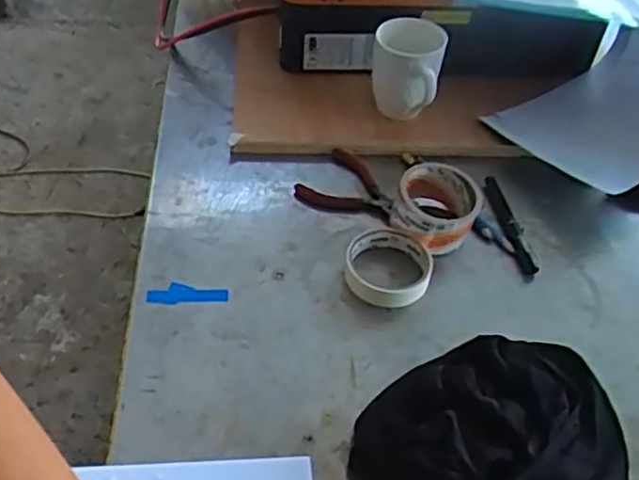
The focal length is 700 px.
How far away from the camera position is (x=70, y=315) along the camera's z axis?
5.135ft

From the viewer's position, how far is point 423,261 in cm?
72.6

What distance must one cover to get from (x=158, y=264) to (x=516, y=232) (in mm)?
385

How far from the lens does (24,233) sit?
67.67 inches

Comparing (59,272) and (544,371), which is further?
(59,272)

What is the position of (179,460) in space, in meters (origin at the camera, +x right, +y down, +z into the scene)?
(-0.116, 0.182, 0.566)

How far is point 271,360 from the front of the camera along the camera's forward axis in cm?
64.2

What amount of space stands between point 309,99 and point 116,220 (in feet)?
3.28

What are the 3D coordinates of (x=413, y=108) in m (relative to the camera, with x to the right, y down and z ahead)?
(0.112, -0.157, 0.848)

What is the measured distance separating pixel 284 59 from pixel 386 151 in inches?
7.66

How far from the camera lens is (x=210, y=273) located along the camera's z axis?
2.339 feet

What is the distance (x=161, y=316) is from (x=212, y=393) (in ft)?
0.35

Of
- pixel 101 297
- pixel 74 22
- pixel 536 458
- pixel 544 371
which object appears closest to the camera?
pixel 536 458

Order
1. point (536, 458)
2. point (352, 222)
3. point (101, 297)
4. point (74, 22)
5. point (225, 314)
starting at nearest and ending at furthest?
point (536, 458) < point (225, 314) < point (352, 222) < point (101, 297) < point (74, 22)

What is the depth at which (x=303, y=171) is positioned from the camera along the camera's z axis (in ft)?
2.71

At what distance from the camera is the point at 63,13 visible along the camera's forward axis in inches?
99.12

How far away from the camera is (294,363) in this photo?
642 millimetres

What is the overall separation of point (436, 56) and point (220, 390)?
1.449 ft

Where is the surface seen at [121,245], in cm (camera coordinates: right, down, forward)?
(-49.7, 1.3, 171.3)

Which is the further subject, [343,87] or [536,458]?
[343,87]

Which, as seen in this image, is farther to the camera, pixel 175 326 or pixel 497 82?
pixel 497 82

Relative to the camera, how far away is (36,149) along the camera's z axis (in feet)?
6.50

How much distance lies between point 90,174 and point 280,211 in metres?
1.25
